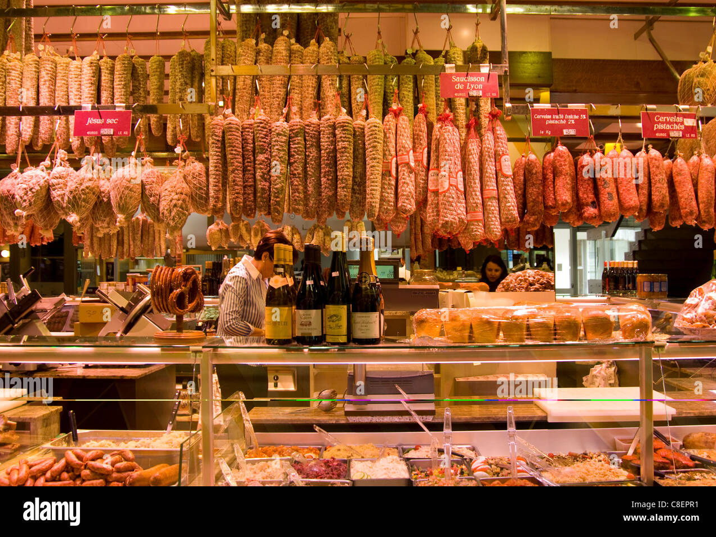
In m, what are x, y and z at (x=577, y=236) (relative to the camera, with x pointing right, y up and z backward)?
(5.14, 0.75, -11.38)

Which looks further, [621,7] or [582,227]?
[582,227]

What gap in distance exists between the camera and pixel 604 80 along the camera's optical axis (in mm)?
5420

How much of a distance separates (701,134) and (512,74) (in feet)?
6.43

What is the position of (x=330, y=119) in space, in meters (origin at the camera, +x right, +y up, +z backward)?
(-0.19, 1.00, -3.27)

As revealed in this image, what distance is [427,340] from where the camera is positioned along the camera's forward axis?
2.30m

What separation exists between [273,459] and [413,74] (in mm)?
2607

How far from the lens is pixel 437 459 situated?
8.49 feet

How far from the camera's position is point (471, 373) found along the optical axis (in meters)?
3.86

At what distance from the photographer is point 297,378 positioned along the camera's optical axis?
146 inches

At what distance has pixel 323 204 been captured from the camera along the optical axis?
335 centimetres

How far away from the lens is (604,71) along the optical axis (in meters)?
5.42

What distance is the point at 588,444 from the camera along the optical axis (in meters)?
2.79

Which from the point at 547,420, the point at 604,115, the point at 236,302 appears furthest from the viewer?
the point at 236,302

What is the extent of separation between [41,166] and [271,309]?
96.8 inches

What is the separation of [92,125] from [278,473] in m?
2.64

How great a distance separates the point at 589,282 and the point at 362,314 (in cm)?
1060

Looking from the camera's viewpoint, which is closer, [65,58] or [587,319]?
[587,319]

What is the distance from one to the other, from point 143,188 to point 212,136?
0.63 metres

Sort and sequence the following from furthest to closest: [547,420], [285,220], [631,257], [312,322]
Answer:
[631,257] → [285,220] → [547,420] → [312,322]

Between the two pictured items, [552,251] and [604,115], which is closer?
[604,115]

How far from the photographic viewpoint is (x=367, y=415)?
3109 mm

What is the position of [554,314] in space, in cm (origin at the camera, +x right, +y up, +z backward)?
(98, -23, -242)
